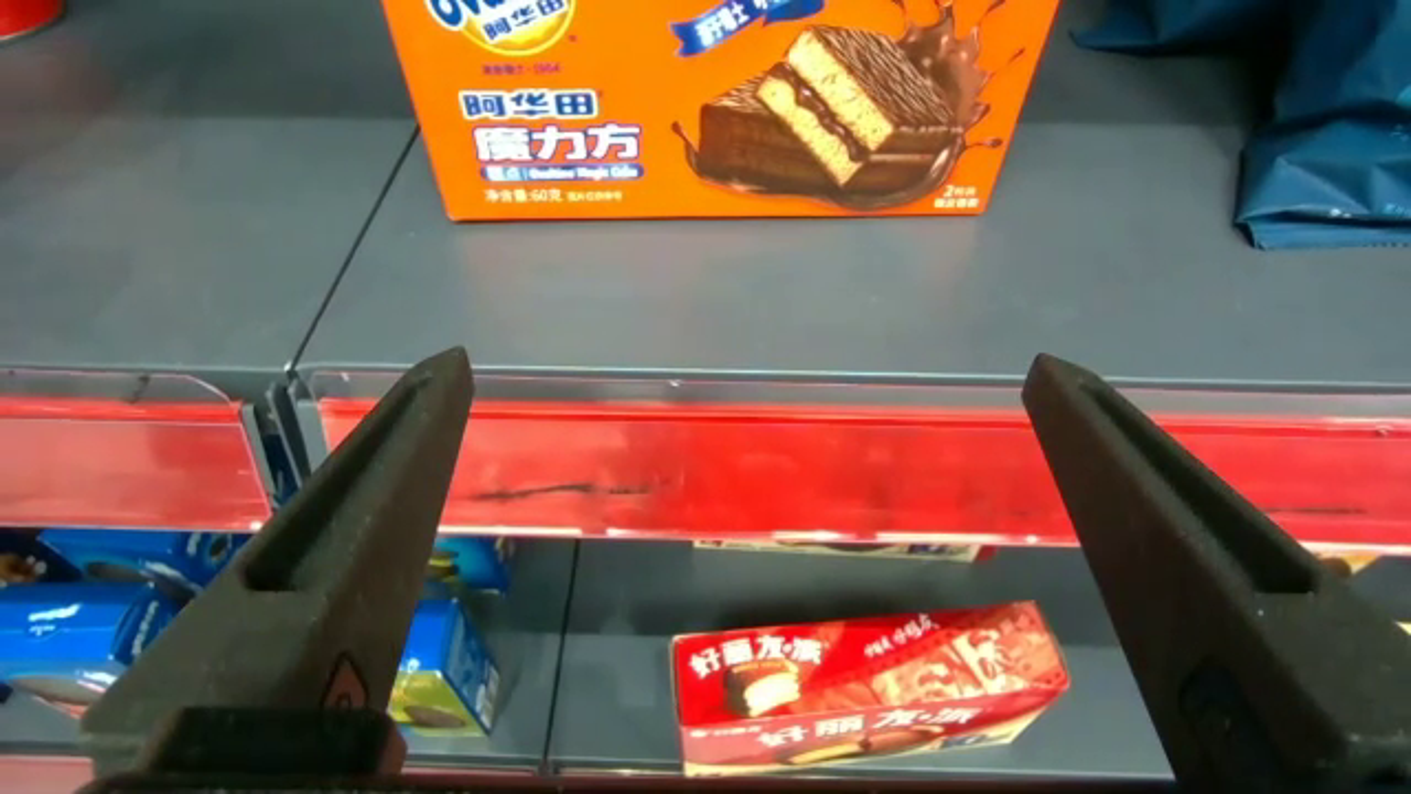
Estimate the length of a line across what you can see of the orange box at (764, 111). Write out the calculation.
Actual span ≈ 17.4 cm
Edge pixels: (415, 111), (1019, 111)
Span in the image = 1019 - 415 = 604 px
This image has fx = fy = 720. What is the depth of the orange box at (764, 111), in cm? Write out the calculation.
Distance = focal length × actual span / span in the image = 720 × 17.4 / 604 = 20.7 cm
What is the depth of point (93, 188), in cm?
24.8
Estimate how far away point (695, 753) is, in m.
0.44
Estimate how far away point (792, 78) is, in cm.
20.1
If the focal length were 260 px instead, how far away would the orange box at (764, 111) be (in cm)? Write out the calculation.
Distance = focal length × actual span / span in the image = 260 × 17.4 / 604 = 7.5 cm
